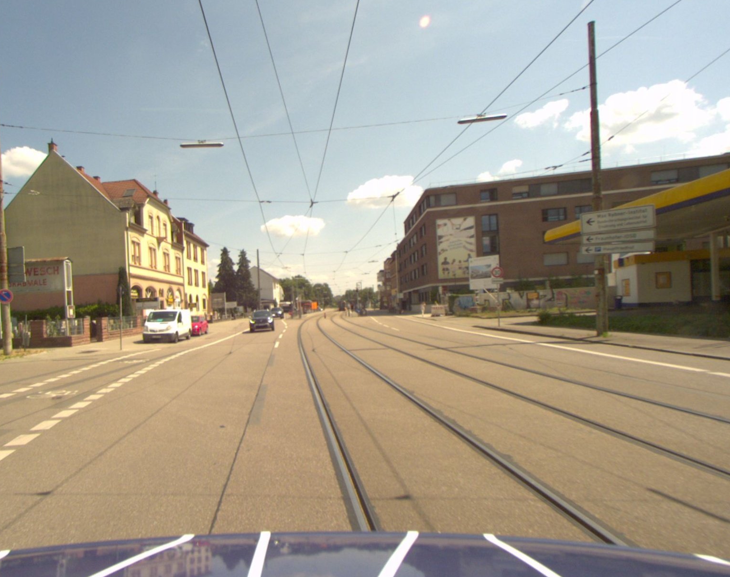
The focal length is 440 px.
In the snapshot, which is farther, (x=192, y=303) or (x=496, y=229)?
(x=496, y=229)

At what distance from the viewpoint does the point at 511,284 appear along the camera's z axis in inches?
2550

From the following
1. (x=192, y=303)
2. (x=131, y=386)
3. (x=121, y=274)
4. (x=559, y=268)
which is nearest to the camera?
(x=131, y=386)

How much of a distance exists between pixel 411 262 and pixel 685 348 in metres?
70.2

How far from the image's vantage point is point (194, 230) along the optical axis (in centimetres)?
5572

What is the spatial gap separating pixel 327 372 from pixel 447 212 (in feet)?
186

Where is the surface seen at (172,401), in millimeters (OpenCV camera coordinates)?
(-3590, 2099, 7399)

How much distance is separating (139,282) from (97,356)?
22420 millimetres

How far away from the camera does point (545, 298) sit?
41.7 m

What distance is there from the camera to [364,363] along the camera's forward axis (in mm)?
12893

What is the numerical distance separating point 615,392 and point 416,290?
6827 centimetres

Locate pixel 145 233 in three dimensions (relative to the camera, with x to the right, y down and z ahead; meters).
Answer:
(-20.66, -5.32, 37.61)

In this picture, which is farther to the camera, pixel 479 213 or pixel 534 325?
pixel 479 213

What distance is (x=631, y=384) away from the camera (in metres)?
9.33

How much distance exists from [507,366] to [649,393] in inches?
139

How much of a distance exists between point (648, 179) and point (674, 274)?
36.6m

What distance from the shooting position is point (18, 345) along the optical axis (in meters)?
18.3

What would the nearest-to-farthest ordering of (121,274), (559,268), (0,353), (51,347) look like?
(0,353), (51,347), (121,274), (559,268)

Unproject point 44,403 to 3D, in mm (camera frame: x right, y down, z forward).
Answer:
(-6186, 2203, 7142)

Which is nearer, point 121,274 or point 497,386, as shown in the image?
point 497,386

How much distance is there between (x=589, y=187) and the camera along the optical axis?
64.9m

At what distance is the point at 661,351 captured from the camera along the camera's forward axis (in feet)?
46.9

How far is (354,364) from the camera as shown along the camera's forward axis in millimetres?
12597
